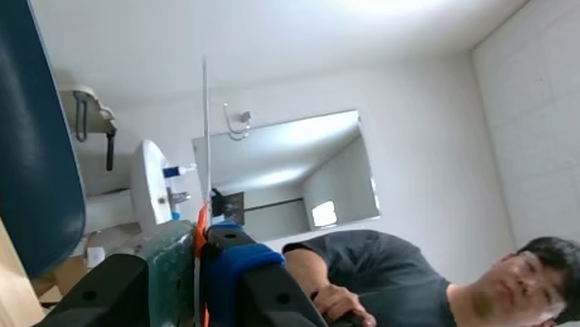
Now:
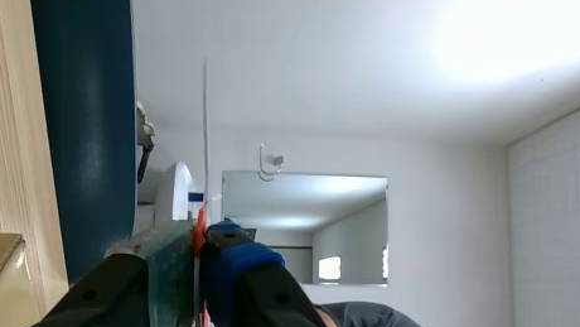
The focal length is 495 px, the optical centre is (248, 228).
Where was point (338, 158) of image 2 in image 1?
[304, 101]
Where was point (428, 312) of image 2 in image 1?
[425, 234]
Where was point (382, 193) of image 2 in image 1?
[357, 127]
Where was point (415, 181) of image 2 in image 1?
[385, 106]
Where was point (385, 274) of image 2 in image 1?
[377, 207]
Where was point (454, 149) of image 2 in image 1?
[418, 66]
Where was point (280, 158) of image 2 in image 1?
[247, 114]
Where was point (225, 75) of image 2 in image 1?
[168, 40]
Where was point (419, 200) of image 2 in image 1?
[393, 125]
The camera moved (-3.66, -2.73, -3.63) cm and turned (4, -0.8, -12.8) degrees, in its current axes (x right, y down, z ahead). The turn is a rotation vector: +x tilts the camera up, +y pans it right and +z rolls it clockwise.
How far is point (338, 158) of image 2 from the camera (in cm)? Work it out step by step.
In image 1: (304, 101)
Lens distortion: small
Corrected for the turn = (304, 101) rotated by (-4, 0.8, 12.8) degrees = (333, 153)
Parallax in x = 333 - 338 = -5 px, too small to triangulate
Depth ~ 270.6 cm
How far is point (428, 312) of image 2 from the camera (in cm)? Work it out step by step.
In image 1: (425, 234)
Lens distortion: small
Corrected for the turn = (425, 234) rotated by (-4, 0.8, 12.8) degrees = (424, 309)
Parallax in x = 424 - 428 = -4 px, too small to triangulate
Depth ~ 263.3 cm
